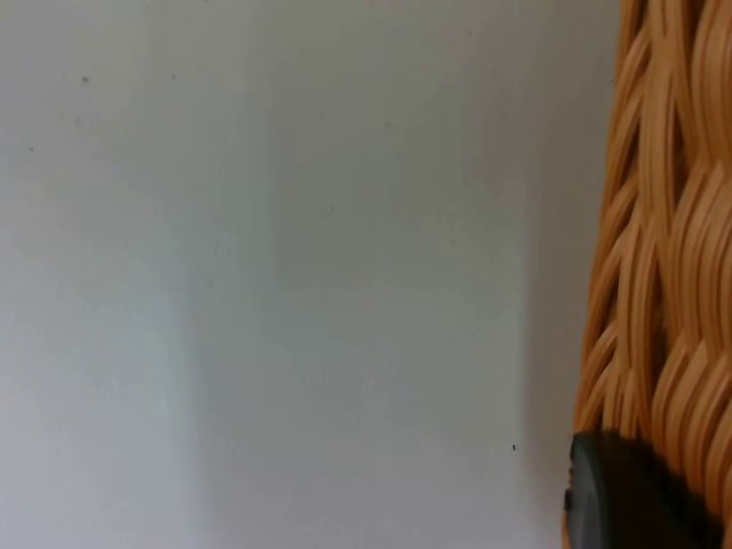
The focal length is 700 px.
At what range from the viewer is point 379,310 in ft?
0.66

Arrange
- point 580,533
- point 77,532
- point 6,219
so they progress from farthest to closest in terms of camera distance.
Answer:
point 77,532 → point 6,219 → point 580,533

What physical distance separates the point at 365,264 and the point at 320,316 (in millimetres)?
19

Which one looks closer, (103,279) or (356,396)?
(103,279)

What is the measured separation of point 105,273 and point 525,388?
0.13 m

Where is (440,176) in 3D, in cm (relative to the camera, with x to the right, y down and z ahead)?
(2.0, -3.1, 19.7)

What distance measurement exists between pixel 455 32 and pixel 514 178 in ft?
0.14

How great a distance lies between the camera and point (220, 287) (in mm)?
185

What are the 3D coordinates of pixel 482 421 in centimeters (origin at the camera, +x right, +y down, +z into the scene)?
(3.5, 4.3, 22.3)

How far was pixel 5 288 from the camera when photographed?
170 mm

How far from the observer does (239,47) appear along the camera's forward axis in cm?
17.2

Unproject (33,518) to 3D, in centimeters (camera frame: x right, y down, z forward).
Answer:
(-8.8, 6.1, 18.6)

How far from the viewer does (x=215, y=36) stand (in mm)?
170

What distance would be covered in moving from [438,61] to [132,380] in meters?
0.12

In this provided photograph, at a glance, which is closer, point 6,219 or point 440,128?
point 6,219

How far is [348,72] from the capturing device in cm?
18.2

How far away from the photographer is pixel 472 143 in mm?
197

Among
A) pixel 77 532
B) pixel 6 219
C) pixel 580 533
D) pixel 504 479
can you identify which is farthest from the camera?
pixel 504 479

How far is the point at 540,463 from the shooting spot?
0.768 feet

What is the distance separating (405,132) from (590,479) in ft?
0.35

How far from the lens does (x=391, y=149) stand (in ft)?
0.62
